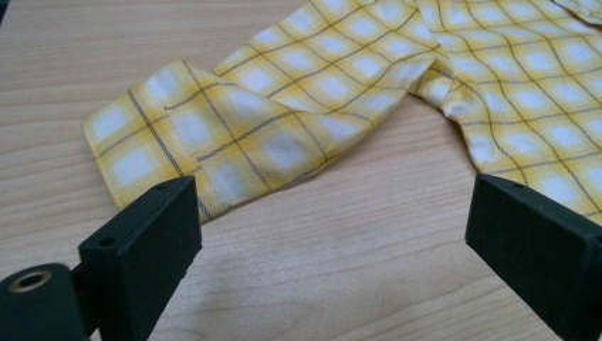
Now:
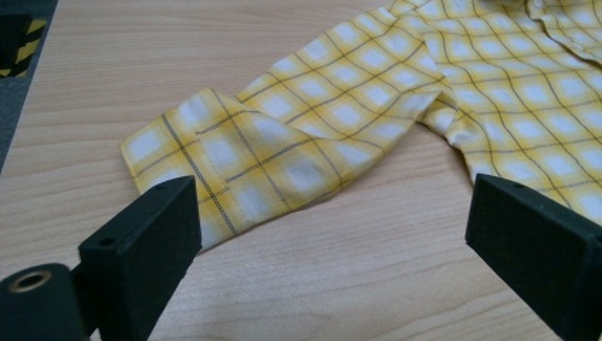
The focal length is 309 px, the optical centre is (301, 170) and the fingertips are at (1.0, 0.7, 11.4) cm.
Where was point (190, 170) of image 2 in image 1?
[158, 148]
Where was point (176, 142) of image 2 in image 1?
[143, 119]
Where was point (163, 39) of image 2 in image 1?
[135, 12]
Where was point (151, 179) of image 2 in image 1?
[115, 160]
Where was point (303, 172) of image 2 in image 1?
[283, 148]
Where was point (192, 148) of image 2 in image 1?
[160, 125]
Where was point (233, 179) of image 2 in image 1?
[206, 158]
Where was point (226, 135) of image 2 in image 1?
[198, 110]
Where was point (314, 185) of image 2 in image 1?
[296, 162]
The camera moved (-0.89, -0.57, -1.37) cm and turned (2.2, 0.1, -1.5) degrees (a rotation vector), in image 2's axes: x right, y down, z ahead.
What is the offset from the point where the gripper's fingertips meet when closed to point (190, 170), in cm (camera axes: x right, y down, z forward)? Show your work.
In image 1: (158, 148)
Lens distortion: small
With the camera's turn undone = (158, 148) rotated by (-2.2, -0.1, 1.5) degrees = (158, 156)
Disparity in x = 158 − 190 = -32 px
Pixels from centre = 158 − 301 = -143 px
Depth = (focal length × move right − pixels from centre × move ahead) / disparity = (309 × (-0.89) − (-143) × (-1.37)) / (-32) = (-275.01 − 195.91) / (-32) = -470.92 / (-32) = 14.7 cm
Right of the camera = (x − centre x) × depth / focal length = (190 − 301) × 14.7 / 309 = -5.3 cm
Down from the camera = (y − centre y) × depth / focal length = (170 − 170) × 14.7 / 309 = 0.0 cm
From the fingertips = (right, down, depth) − fingertips = (-5.3, 0.0, 14.7) − (1.0, 0.7, 11.4) = (-6.3, -0.7, 3.3) cm
Between the fingers? no
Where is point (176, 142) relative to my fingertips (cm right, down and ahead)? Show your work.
In image 1: (143, 119)
Lens distortion: small
With the camera's turn undone = (143, 119) rotated by (-2.2, -0.1, 1.5) degrees = (144, 127)
Disparity in x = 144 − 176 = -32 px
Pixels from centre = 144 − 301 = -157 px
Depth = (focal length × move right − pixels from centre × move ahead) / disparity = (309 × (-0.89) − (-157) × (-1.37)) / (-32) = (-275.01 − 215.09) / (-32) = -490.1 / (-32) = 15.3 cm
Right of the camera = (x − centre x) × depth / focal length = (176 − 301) × 15.3 / 309 = -6.2 cm
Down from the camera = (y − centre y) × depth / focal length = (142 − 170) × 15.3 / 309 = -1.4 cm
From the fingertips = (right, down, depth) − fingertips = (-6.2, -1.4, 15.3) − (1.0, 0.7, 11.4) = (-7.2, -2.1, 3.9) cm
Between the fingers? no
